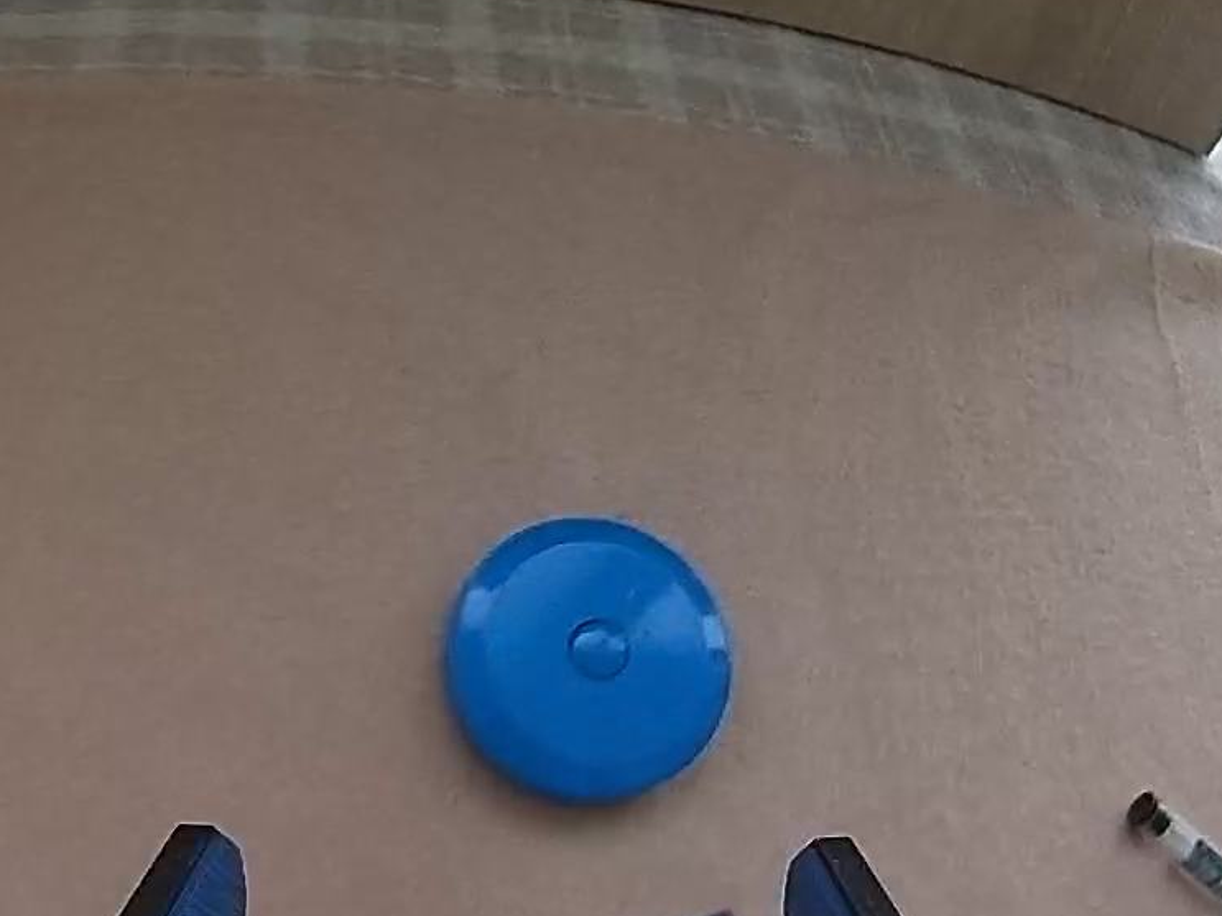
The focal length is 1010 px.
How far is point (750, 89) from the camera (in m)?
0.274
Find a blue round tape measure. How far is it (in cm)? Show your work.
Pixel: (587, 645)
Endpoints: (446, 660), (732, 660)
Span in the image = 732 - 446 = 286 px
Real span ≈ 5.7 cm
Depth = focal length * real span / span in the image = 1010 * 5.7 / 286 = 20.1 cm
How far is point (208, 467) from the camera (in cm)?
20.2
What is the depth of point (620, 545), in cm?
20.2
